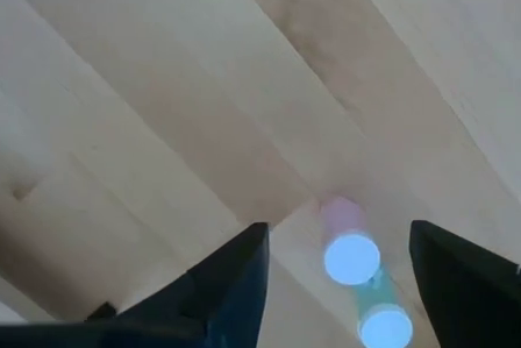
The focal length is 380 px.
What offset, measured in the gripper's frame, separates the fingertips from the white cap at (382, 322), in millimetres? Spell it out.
twenty-six millimetres right / seventy-nine millimetres down / fifty-two millimetres forward

